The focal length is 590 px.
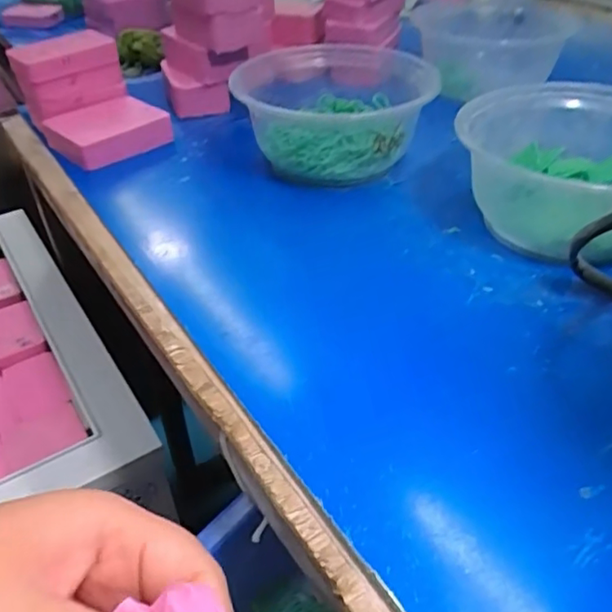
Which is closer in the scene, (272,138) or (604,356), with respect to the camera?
(604,356)

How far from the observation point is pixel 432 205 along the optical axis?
1.268 ft

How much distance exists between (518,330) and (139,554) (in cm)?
19.9

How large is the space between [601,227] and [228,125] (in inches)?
12.55

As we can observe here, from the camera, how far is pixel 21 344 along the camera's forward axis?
0.539 metres

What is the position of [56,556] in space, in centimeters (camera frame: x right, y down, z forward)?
(-6.9, 6.9, 16.4)

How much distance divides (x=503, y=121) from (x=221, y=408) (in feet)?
0.835

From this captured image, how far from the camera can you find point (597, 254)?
0.317m

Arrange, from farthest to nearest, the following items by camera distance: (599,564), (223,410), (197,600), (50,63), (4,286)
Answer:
(4,286), (50,63), (223,410), (599,564), (197,600)

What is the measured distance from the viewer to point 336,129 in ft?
1.274

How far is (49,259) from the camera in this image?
2.005 ft

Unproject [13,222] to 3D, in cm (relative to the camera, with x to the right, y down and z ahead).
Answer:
(-32.8, -9.4, 66.6)

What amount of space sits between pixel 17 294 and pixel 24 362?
0.314ft

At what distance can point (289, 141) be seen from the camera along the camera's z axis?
1.297ft

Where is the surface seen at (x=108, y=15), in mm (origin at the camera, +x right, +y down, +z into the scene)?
(-212, -314, 640)

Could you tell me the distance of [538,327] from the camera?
289mm

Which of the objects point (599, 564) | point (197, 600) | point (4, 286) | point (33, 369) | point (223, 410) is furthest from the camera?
point (4, 286)

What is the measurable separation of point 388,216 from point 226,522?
21.0 centimetres

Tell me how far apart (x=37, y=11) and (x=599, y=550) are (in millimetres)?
798

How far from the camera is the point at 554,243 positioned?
313 mm

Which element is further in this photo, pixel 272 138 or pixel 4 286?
pixel 4 286

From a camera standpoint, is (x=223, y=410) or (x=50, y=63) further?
(x=50, y=63)

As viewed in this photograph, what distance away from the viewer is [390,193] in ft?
1.298
